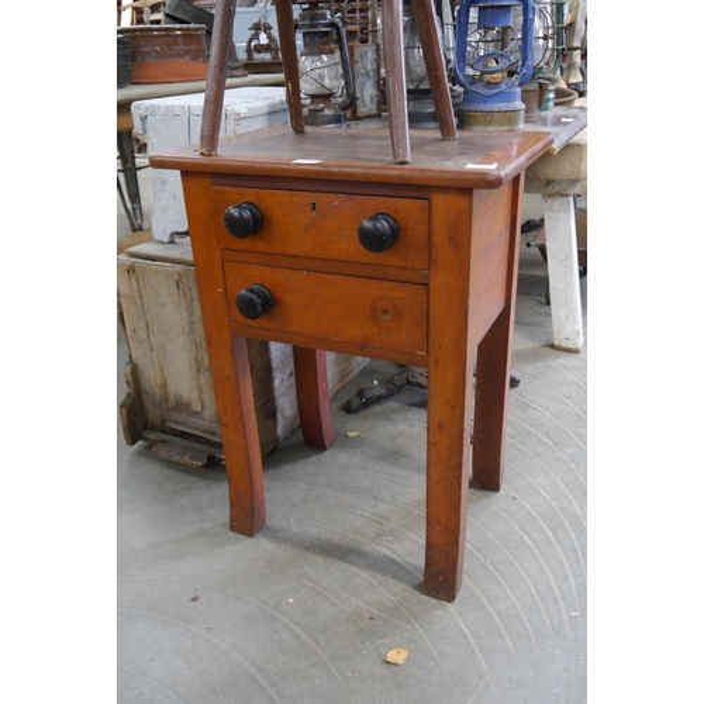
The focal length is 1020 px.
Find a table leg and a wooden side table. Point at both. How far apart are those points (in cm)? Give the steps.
Table leg: pixel (448, 394), depth ≈ 171.8 cm
Wooden side table: pixel (362, 290), depth ≈ 169.6 cm
Difference in the image plane ≈ 22.8 cm
Depth difference = 171.8 - 169.6 = 2.2 cm
Straight-line distance = √(difference in the image plane² + depth difference²) = √(22.8² + 2.2²) = 22.9 cm
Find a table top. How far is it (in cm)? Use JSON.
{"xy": [368, 155], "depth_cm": 170.1}
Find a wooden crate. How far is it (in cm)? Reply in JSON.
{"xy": [185, 361], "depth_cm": 225.7}
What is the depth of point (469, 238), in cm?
159.4
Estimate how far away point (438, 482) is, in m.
1.796
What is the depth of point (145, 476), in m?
2.295
